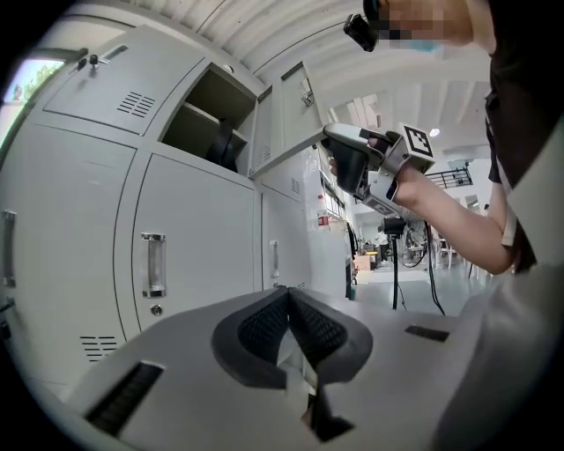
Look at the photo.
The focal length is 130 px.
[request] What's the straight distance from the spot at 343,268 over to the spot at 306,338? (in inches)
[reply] 38.6 inches
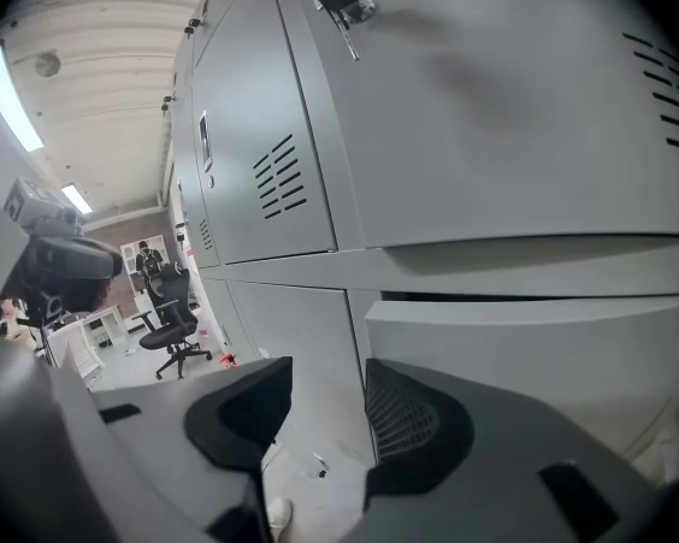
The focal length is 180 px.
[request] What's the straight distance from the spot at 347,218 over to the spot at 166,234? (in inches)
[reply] 203.5 inches
